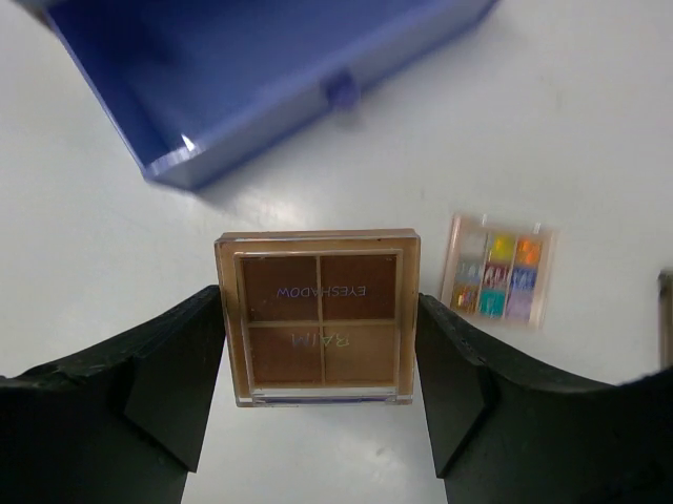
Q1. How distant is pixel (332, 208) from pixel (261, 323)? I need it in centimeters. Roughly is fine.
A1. 14 centimetres

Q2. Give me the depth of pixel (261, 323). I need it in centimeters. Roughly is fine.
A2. 14 centimetres

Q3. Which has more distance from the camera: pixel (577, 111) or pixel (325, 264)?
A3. Pixel (577, 111)

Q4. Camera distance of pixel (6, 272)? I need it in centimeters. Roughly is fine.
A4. 27 centimetres

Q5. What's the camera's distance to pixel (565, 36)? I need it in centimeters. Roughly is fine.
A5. 28 centimetres

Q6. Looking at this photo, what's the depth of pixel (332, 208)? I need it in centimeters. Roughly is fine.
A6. 27 centimetres

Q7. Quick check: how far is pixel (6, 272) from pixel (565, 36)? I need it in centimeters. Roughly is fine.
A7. 41 centimetres

